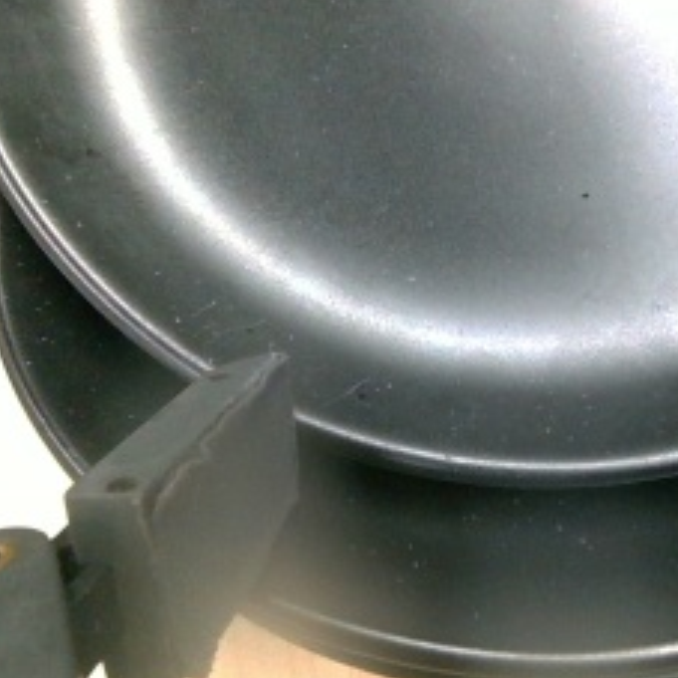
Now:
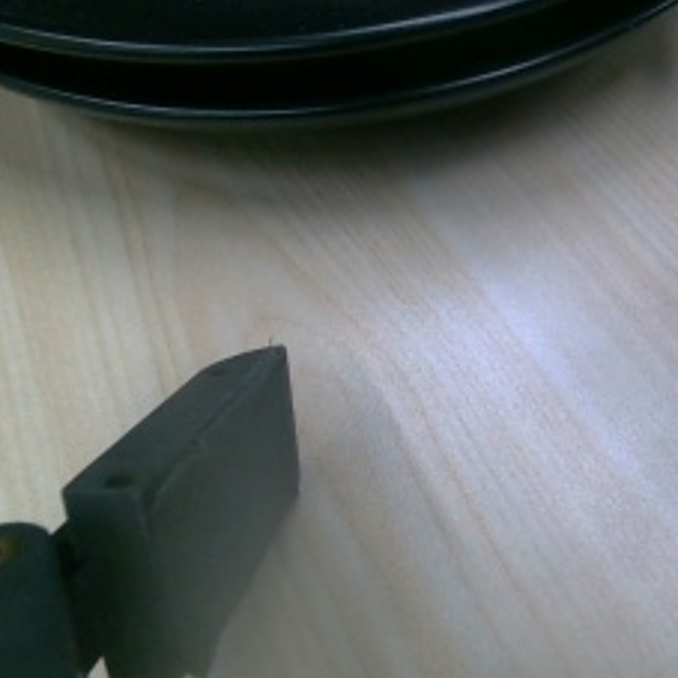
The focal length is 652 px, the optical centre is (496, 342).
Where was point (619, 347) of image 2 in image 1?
out of view
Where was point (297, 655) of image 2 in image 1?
out of view
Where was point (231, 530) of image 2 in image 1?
on the gripper
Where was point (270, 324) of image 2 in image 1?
out of view
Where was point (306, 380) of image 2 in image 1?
out of view
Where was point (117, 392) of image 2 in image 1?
out of view
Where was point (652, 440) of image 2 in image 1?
out of view
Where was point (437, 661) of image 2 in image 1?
out of view
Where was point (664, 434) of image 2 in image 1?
out of view
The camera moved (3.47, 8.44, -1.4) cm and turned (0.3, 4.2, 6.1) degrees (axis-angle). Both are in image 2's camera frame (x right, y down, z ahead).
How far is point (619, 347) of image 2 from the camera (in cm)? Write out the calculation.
Match in image 1: out of view, so can't triangulate
Depth ≈ 11.2 cm
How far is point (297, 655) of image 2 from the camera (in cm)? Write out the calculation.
Match in image 1: out of view, so can't triangulate
Depth ≈ 8.8 cm
